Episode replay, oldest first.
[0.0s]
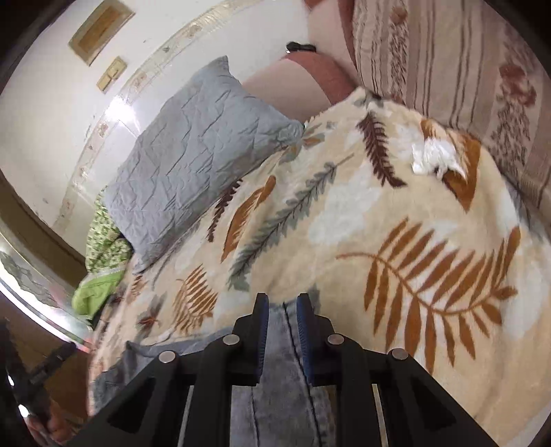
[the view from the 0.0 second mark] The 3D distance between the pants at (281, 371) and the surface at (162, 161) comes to 56.8 cm.
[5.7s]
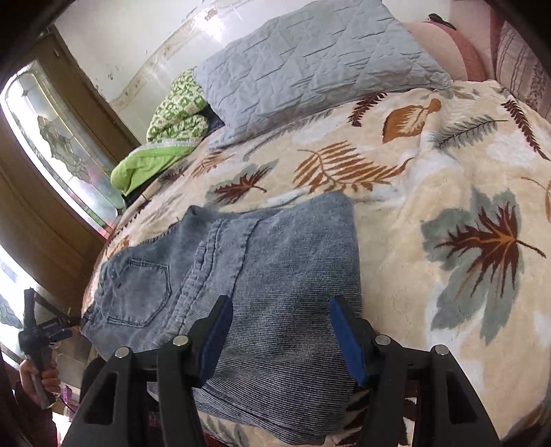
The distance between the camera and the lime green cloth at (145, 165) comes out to 59.9 cm.
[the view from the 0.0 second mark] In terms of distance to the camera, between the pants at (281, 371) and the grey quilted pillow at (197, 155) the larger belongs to the grey quilted pillow.
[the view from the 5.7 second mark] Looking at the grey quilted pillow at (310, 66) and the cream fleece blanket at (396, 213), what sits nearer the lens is the cream fleece blanket.
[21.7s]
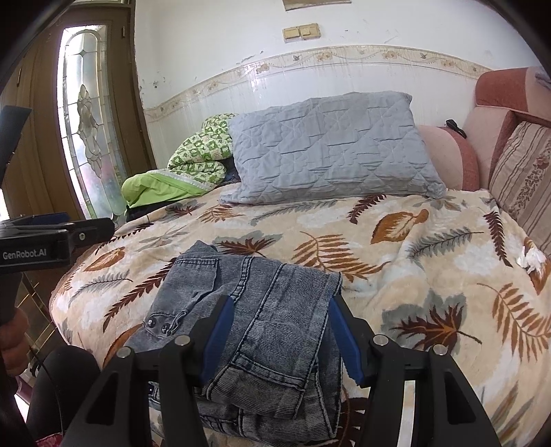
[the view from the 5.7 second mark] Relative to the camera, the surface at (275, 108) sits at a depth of 41.3 cm.
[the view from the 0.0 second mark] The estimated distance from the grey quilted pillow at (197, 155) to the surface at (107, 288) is 64.2 cm.
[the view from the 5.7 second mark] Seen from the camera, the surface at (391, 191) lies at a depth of 19.2 cm.
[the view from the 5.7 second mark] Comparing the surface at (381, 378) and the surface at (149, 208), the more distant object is the surface at (149, 208).
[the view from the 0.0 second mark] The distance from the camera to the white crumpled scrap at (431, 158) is 18.2 cm.
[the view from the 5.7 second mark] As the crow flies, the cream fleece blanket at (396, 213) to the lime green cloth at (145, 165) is 76.0 cm.
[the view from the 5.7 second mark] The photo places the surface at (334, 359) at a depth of 10.8 cm.
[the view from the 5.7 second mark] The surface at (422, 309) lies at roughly 11.6 cm from the camera.
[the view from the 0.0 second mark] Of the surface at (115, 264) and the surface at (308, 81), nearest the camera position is the surface at (308, 81).
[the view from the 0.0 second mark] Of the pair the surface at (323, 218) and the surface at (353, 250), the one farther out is the surface at (323, 218).
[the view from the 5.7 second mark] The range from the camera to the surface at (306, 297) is 14.0 cm.
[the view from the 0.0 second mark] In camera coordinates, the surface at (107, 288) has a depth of 61.6 cm.
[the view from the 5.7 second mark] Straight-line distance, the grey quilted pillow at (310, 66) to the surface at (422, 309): 50.9 cm.
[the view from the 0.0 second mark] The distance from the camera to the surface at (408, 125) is 26.2 cm.
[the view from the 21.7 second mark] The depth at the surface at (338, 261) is 33.6 cm.
